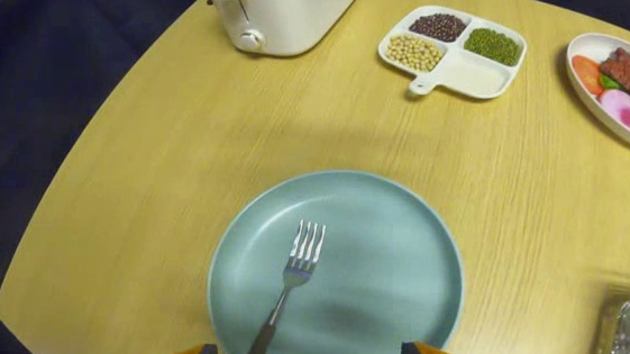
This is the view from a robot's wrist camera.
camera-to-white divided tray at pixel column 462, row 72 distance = 36.3 cm.
